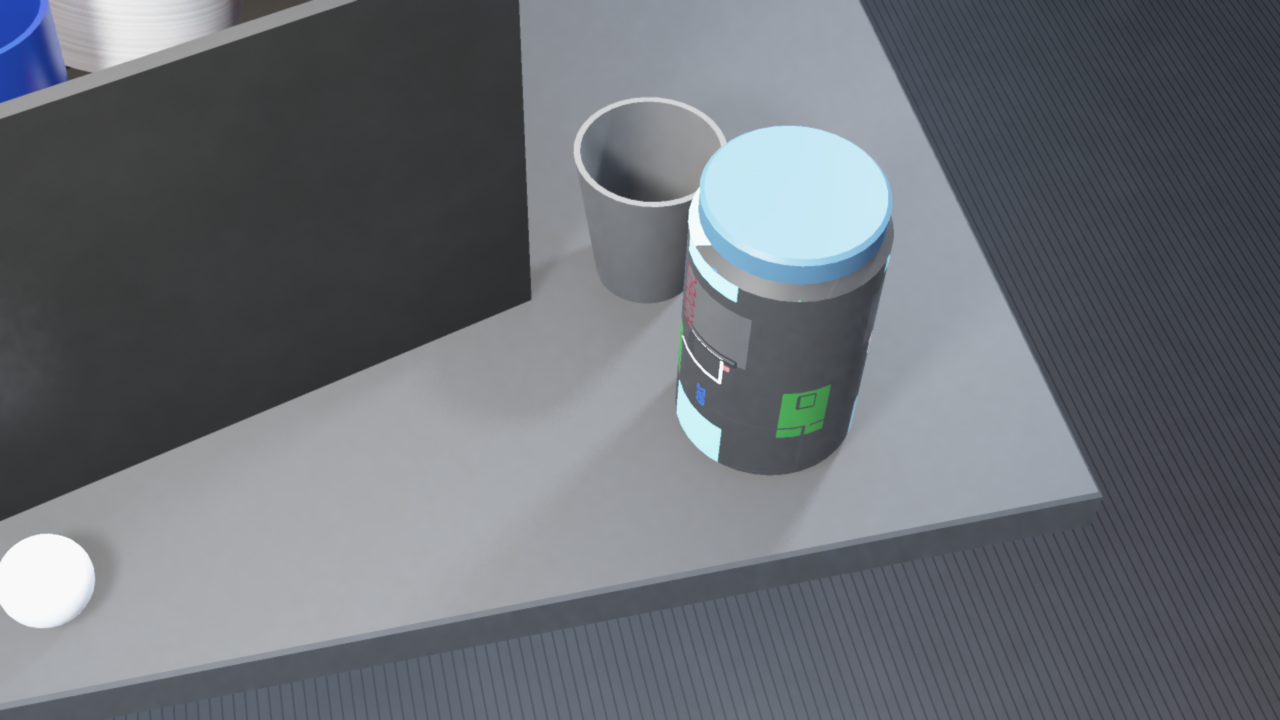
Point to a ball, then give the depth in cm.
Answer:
[45,581], 65.4 cm

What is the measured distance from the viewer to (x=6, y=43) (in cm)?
72.2

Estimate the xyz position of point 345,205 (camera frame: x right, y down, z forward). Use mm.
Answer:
(-128, -67, 683)

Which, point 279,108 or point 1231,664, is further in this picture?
point 1231,664

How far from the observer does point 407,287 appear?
0.74 metres

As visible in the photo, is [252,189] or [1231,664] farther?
[1231,664]

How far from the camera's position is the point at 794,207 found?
638mm

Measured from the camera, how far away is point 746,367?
67.3cm

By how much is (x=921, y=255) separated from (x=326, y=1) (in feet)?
1.18

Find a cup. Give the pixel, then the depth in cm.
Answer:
(643,169), 80.3 cm

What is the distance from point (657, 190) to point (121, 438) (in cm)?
29.1

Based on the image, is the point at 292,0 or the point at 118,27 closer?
the point at 118,27

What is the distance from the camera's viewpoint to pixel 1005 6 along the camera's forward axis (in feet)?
7.37

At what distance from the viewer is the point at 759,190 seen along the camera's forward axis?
644 mm

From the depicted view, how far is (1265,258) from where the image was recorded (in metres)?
1.96

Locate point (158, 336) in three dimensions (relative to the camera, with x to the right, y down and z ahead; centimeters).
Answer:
(-20.9, -1.0, 68.1)

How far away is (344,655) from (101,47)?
0.998 feet

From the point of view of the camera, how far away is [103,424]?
2.306 feet

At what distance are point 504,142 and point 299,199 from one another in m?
0.10
